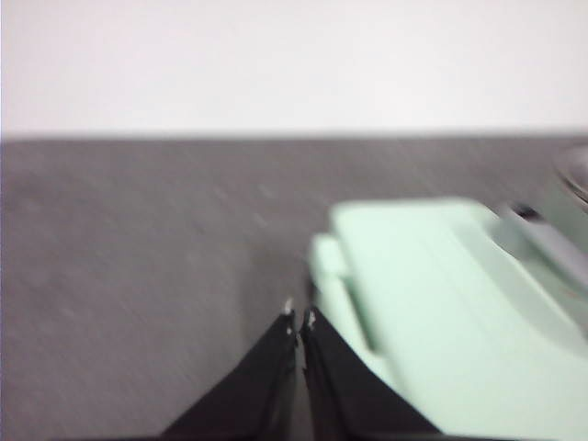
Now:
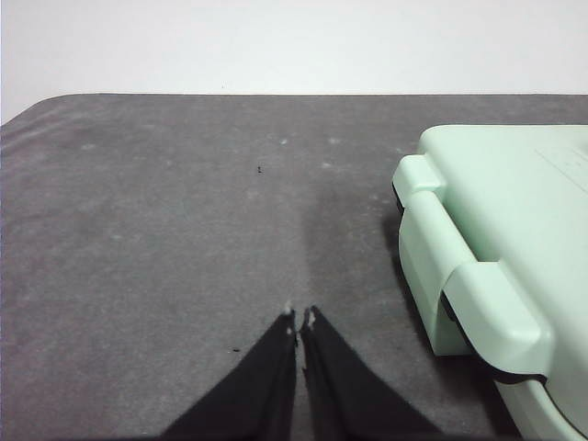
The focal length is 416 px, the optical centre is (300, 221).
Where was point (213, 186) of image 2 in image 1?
[157, 250]
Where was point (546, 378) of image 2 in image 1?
out of view
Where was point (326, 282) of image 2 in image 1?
hidden
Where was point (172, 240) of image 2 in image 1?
[121, 315]
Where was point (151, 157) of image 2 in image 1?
[95, 218]
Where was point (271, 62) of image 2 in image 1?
[208, 108]
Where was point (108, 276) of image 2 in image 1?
[65, 358]
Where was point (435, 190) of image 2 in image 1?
[340, 276]
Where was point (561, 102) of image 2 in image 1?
[467, 143]
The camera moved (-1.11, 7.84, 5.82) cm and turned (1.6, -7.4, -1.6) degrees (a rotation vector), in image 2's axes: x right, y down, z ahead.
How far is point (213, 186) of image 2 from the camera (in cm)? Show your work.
Match in image 1: (157, 250)
Lens distortion: small
With the camera's turn undone = (157, 250) rotated by (-1.6, 7.4, 1.6) degrees = (214, 257)
Shift in y = 257 - 186 = 71 px
Pixels from centre = 257 - 221 = 36 px
Depth = (focal length * move down - pixels from centre * move ahead) / shift = (416 * 7.84 - 36 * 5.82) / 71 = (3261.44 - 209.52) / 71 = 3051.92 / 71 = 43.0 cm
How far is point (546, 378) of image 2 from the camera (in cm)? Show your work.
Match in image 1: out of view, so can't triangulate
Depth ~ 17.2 cm
